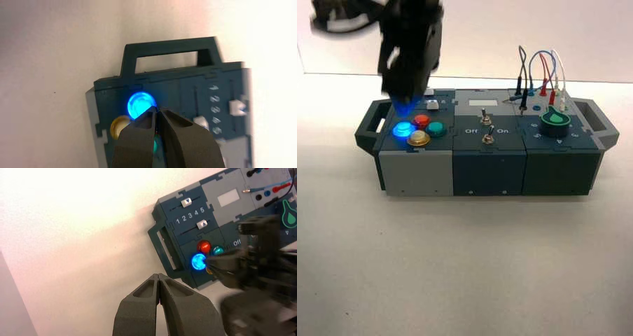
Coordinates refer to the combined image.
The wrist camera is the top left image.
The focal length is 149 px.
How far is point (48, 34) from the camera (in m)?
0.23
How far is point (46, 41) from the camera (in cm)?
22.5
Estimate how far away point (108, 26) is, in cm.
24.2
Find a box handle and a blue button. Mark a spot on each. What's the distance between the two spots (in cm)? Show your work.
Box handle: at (167, 47), depth ~ 17.8 cm
Blue button: at (141, 104), depth ~ 16.9 cm
Difference across the image ~ 7.4 cm
Depth difference = 17.8 - 16.9 = 0.9 cm
Straight-line distance = sqrt(difference across the image**2 + depth difference**2) = sqrt(7.4**2 + 0.9**2) = 7.5 cm
